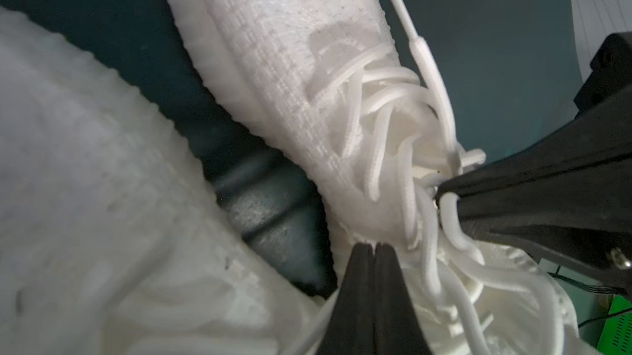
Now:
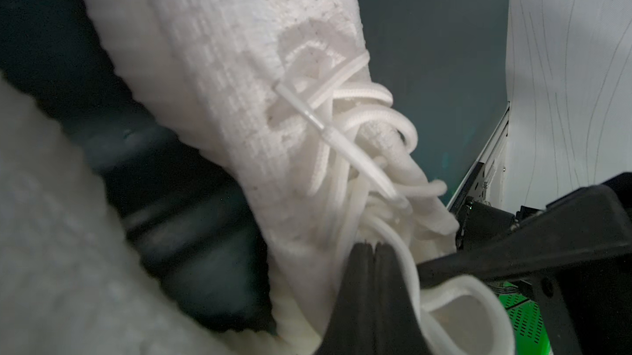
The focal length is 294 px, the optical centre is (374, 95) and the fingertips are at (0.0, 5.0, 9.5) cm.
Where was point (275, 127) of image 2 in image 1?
[313, 103]
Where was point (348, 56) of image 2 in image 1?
[372, 45]
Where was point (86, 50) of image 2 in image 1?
[186, 72]
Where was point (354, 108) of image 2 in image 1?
[384, 88]
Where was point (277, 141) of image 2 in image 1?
[316, 113]
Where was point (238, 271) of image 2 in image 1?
[306, 245]
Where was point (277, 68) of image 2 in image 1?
[308, 58]
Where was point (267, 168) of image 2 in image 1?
[312, 135]
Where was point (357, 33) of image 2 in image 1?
[381, 29]
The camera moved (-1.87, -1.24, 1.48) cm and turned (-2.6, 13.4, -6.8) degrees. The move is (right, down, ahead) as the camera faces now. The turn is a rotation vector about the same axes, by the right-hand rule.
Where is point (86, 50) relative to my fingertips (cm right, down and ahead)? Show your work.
Same point in image 1: (186, 72)
Lens distortion: small
Corrected for the turn = (186, 72) rotated by (2.6, -13.4, 6.8) degrees = (74, 20)
Disparity in y = 20 − 50 = -30 px
Pixels from centre = 20 − 95 = -75 px
Depth = (focal length × move down − pixels from centre × move ahead) ÷ disparity = (294 × (-1.24) − (-75) × 1.48) ÷ (-30) = (-364.56 − (-111)) ÷ (-30) = -253.56 ÷ (-30) = 8.5 cm
Right of the camera = (x − centre x) × depth ÷ focal length = (86 − 374) × 8.5 ÷ 294 = -8.3 cm
Down from the camera = (y − centre y) × depth ÷ focal length = (50 − 95) × 8.5 ÷ 294 = -1.3 cm
Offset = (right, down, depth) − fingertips = (-8.3, -1.3, 8.5) − (0.0, 5.0, 9.5) = (-8.3, -6.3, -1.0) cm
Between the fingers? no
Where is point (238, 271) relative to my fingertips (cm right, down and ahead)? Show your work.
Same point in image 1: (306, 245)
Lens distortion: small
Corrected for the turn = (306, 245) rotated by (2.6, -13.4, 6.8) degrees = (212, 228)
Disparity in y = 228 − 271 = -43 px
Pixels from centre = 228 − 95 = 133 px
Depth = (focal length × move down − pixels from centre × move ahead) ÷ disparity = (294 × (-1.24) − 133 × 1.48) ÷ (-43) = (-364.56 − 196.84) ÷ (-43) = -561.4 ÷ (-43) = 13.1 cm
Right of the camera ≈ -6.1 cm
Down from the camera ≈ 7.4 cm
Offset = (right, down, depth) − fingertips = (-6.1, 7.4, 13.1) − (0.0, 5.0, 9.5) = (-6.1, 2.4, 3.6) cm
Between the fingers? no
